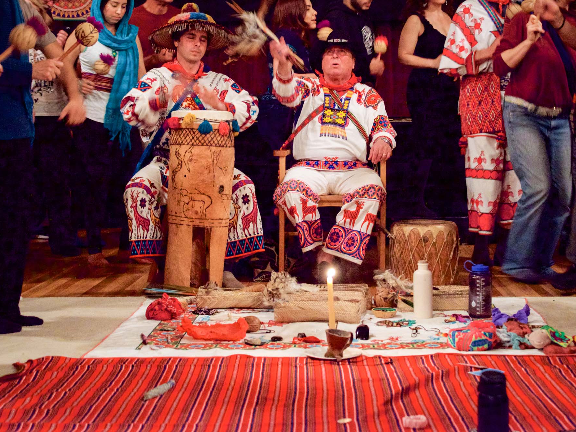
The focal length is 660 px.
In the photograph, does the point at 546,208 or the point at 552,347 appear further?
the point at 546,208

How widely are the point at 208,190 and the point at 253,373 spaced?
5.45ft

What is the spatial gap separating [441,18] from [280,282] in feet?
8.98

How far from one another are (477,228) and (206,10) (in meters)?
3.60

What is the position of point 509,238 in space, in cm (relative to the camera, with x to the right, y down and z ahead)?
(139, 14, 411)

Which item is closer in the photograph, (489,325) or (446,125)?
(489,325)

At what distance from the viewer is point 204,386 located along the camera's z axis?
226cm

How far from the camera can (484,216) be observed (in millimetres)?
4370

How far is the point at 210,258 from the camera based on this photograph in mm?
3895

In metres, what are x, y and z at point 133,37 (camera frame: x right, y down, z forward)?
(-1.16, -1.34, 4.92)

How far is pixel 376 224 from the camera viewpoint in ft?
14.2

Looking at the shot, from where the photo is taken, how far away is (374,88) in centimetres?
486

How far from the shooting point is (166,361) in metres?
2.53

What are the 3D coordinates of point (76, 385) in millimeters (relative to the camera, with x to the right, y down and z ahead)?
(-735, 589, 2280)

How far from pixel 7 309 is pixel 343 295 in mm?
1654

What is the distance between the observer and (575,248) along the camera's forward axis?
3.96 m

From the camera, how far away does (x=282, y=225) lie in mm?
4281

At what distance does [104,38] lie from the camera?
4779mm

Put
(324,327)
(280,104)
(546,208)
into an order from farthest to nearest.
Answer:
(280,104) > (546,208) > (324,327)

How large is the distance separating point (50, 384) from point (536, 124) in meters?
3.11

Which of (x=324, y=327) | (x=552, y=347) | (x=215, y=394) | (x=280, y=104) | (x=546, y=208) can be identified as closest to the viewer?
(x=215, y=394)

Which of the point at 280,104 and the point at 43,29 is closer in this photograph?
the point at 43,29

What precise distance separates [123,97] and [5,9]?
1.71 meters
